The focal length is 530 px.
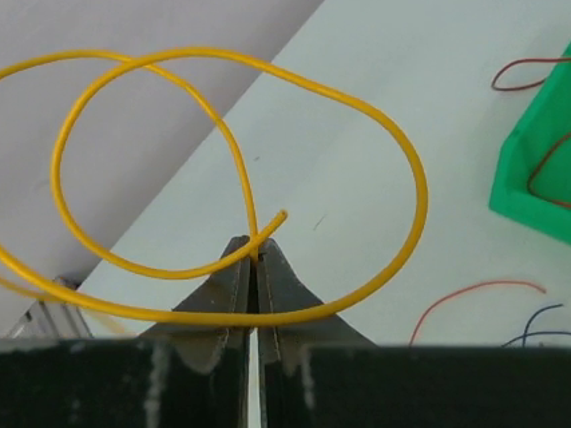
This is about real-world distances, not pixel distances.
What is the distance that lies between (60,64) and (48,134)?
94mm

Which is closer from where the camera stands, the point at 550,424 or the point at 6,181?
the point at 550,424

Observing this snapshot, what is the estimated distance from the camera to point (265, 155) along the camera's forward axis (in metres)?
0.684

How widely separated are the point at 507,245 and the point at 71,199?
1.850ft

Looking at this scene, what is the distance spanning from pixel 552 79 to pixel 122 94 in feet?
1.675

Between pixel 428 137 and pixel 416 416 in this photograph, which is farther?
pixel 428 137

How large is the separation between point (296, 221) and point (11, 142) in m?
0.370

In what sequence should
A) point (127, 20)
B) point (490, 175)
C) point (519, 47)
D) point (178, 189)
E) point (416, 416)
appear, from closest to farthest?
point (416, 416)
point (490, 175)
point (519, 47)
point (127, 20)
point (178, 189)

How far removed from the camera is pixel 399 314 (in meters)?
0.517

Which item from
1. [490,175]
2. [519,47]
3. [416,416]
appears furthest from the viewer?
[519,47]

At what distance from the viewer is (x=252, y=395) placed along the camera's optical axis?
9.7 centimetres

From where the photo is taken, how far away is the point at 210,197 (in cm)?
70.2

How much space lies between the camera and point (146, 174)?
78.4cm

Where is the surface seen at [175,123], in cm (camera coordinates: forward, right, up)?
(76.6, -16.4, 13.5)

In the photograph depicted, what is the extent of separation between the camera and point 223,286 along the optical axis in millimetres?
103

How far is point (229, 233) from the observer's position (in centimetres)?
66.1

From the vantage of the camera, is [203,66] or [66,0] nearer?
[66,0]

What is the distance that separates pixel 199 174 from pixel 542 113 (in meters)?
0.438

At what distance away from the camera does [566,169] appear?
19.55 inches

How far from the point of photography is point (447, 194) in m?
0.544

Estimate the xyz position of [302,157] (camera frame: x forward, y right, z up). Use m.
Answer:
(0.655, 0.021, 0.072)

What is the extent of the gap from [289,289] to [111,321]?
65.5cm

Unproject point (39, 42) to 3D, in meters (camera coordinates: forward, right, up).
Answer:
(0.589, -0.290, 0.202)
